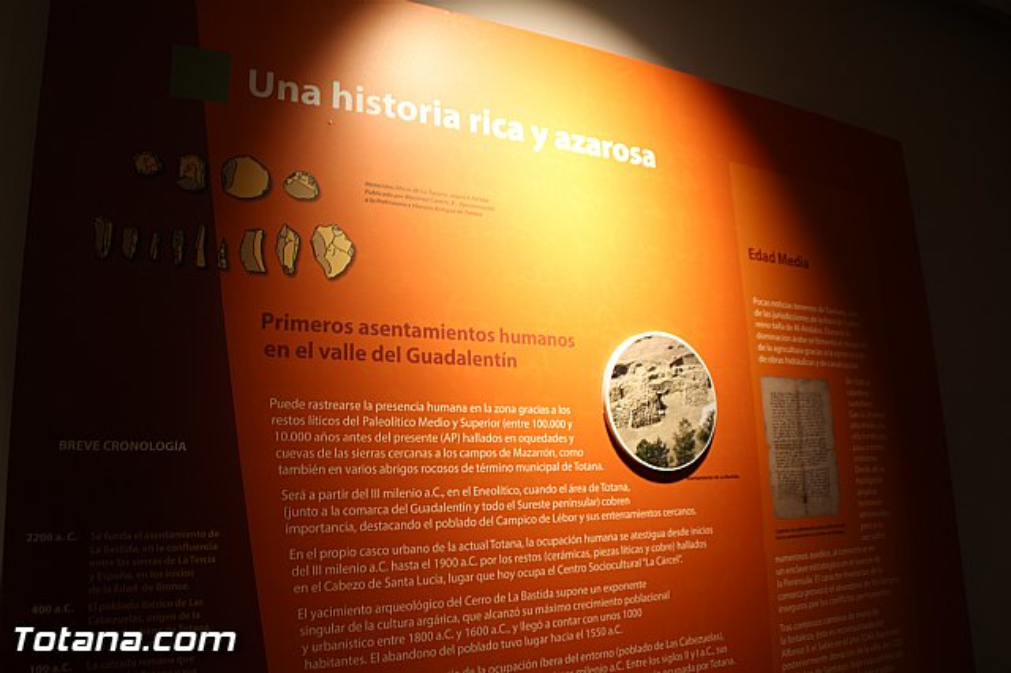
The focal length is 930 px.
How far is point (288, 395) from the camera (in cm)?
109.8
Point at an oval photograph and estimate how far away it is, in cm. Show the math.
Position in the image: (659, 402)
Edge pixels: (642, 334), (676, 469)
Span in pixels = √((676 - 642)² + (469 - 334)²) = 139 px
Physical span ≈ 20.0 cm
Distance = focal length × physical span / span in pixels = 930 × 20.0 / 139 = 133.8 cm
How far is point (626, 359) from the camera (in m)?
1.305
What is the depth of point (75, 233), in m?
1.046
